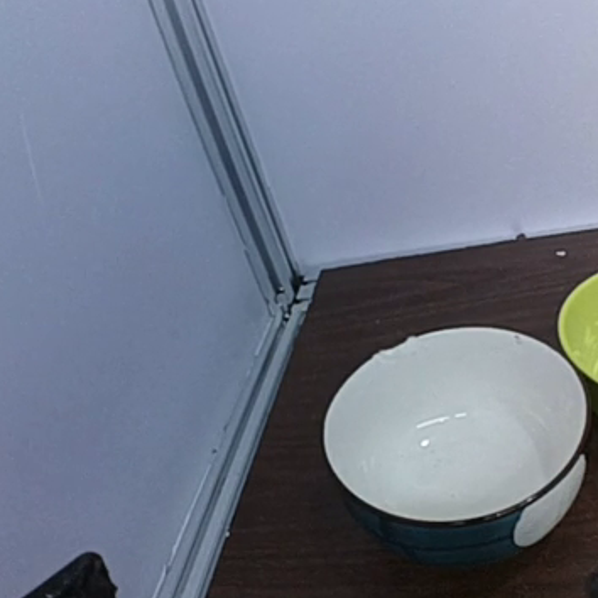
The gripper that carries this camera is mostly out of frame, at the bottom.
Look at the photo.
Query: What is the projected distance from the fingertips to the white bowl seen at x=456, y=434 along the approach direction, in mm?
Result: 154 mm.
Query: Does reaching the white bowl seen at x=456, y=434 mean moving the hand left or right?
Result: Right.
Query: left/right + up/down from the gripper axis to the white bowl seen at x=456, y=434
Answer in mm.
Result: Right 51 mm / down 83 mm.
